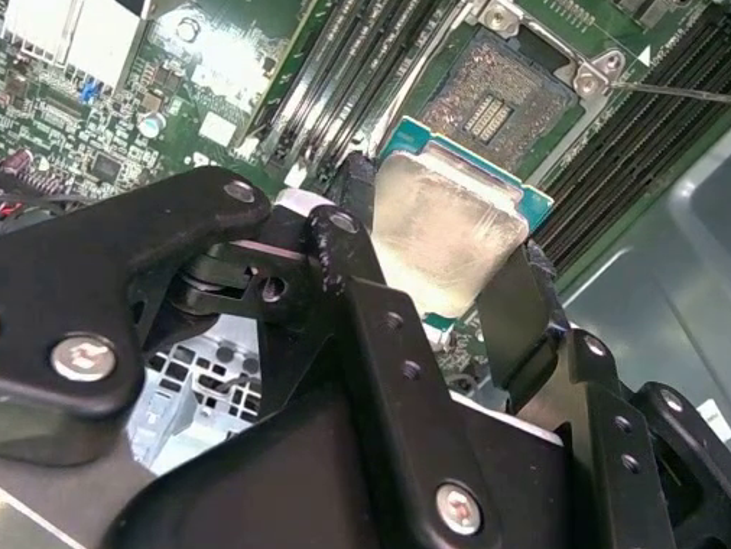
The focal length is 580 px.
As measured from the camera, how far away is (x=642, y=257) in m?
0.253

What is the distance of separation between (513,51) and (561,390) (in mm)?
160

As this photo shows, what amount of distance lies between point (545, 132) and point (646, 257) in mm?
74

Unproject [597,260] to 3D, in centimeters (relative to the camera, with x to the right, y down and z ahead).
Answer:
(11.5, -0.7, 27.7)

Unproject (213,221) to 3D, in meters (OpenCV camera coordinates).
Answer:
(-0.025, -0.009, 0.096)

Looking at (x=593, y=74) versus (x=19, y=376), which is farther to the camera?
(x=593, y=74)

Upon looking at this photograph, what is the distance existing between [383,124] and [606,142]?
0.096 metres

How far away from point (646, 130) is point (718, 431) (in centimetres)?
12.5

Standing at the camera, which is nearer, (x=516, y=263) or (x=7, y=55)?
(x=516, y=263)

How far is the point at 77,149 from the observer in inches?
10.30

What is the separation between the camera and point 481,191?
0.459 ft

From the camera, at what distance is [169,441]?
251 millimetres

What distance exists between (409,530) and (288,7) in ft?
0.690

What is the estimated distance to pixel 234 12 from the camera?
223mm

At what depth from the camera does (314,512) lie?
6.2cm

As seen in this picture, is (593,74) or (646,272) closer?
(593,74)

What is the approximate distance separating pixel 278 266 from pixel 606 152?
0.192 m

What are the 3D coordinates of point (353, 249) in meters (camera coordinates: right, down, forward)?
(-0.002, -0.005, 0.107)

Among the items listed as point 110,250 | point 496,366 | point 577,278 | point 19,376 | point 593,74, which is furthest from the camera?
point 577,278

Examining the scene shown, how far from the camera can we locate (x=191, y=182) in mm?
102

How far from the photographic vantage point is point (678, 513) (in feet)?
0.317

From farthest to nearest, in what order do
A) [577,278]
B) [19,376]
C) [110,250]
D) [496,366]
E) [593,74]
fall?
[577,278] > [593,74] > [496,366] > [110,250] > [19,376]

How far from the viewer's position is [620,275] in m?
0.261
